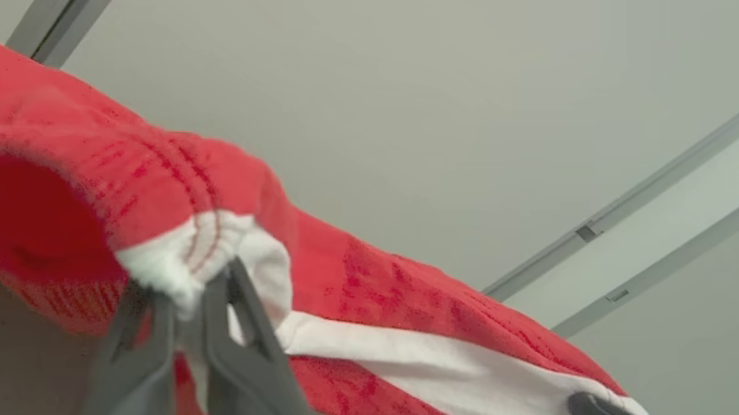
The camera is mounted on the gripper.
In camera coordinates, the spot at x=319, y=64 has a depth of 0.743 m.
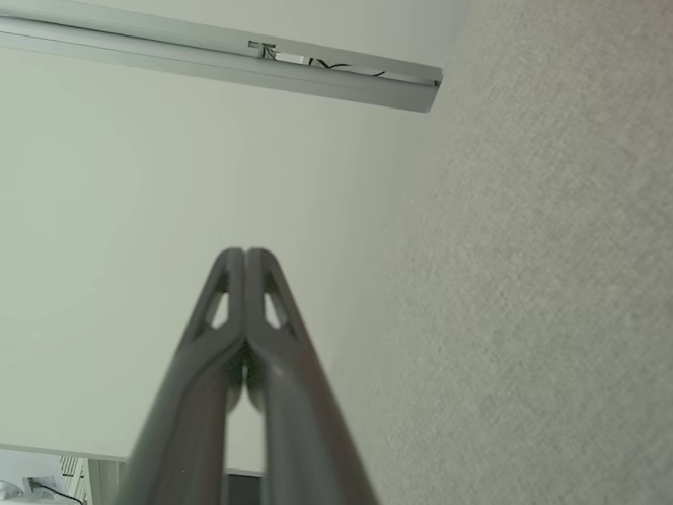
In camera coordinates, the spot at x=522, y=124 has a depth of 0.265 m.
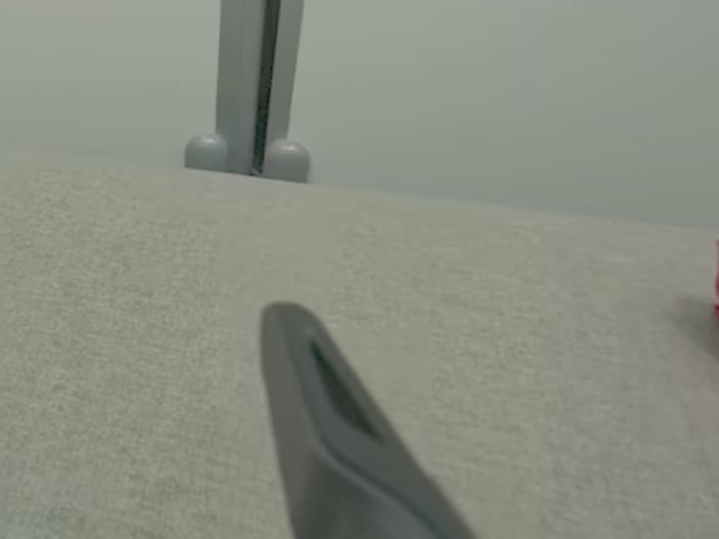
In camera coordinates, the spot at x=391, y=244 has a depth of 0.394 m.
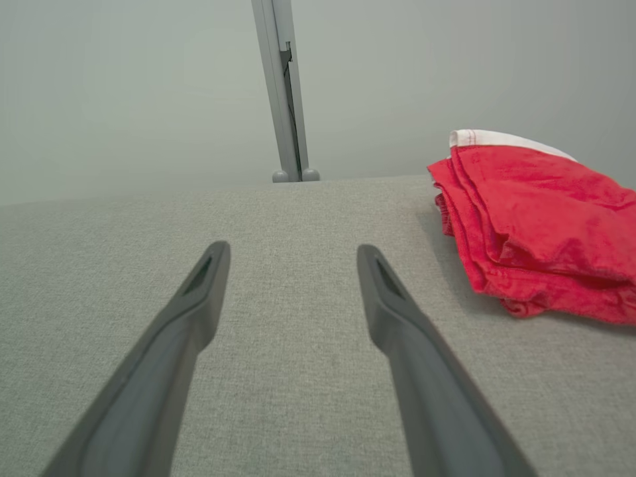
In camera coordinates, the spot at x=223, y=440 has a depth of 0.192 m.
